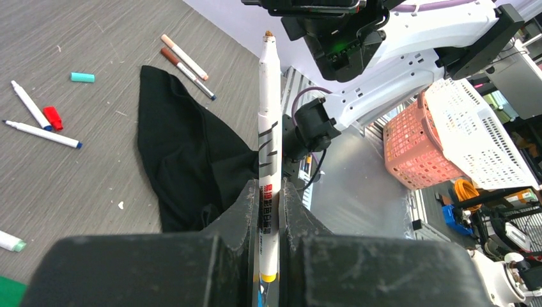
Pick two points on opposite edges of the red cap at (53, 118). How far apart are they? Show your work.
Actual span ≈ 3.8 cm
Edges: (47, 106), (60, 131)
Apparent span = √((60 - 47)² + (131 - 106)²) = 28 px
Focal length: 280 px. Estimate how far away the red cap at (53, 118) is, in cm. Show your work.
Depth = focal length × actual span / apparent span = 280 × 3.8 / 28 = 38.0 cm
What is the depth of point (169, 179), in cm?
41.4
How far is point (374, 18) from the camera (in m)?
0.270
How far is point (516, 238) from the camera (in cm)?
298.4
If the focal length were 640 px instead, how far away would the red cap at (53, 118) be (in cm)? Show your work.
Depth = focal length × actual span / apparent span = 640 × 3.8 / 28 = 86.9 cm
